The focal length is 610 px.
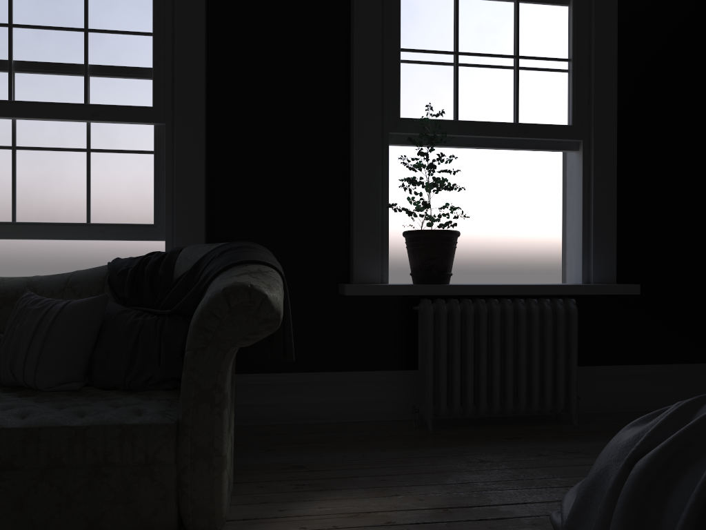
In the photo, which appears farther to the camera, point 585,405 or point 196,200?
point 585,405

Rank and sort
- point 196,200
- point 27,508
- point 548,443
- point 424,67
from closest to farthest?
point 27,508
point 548,443
point 196,200
point 424,67

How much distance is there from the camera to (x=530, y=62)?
4.17 meters

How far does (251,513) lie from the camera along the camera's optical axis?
249 centimetres

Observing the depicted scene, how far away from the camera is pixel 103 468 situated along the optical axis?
225cm

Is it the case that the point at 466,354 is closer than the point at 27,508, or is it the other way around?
the point at 27,508

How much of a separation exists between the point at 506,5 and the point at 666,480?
11.5 ft

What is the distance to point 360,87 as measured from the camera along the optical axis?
393 cm

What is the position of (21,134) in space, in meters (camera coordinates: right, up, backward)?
(-2.02, 0.87, -3.71)

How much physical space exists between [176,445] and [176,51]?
251 cm

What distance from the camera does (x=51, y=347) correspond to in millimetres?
2735

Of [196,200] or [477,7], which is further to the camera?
[477,7]

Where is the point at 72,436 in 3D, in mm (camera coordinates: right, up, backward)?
(-1020, -579, -2226)

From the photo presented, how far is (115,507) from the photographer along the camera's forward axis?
2.22 metres

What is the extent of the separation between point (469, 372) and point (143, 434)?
2148mm

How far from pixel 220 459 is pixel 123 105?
7.94 ft

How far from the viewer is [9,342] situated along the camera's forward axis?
9.33 feet

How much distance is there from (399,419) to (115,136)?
8.43 ft

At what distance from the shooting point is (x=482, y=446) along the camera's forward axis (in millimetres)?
3460

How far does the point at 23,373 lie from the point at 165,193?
1482 mm

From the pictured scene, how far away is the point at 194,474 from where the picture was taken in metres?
2.28

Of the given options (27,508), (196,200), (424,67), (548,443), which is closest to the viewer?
(27,508)

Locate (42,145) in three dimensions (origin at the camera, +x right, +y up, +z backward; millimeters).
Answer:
(-1896, 805, -3731)
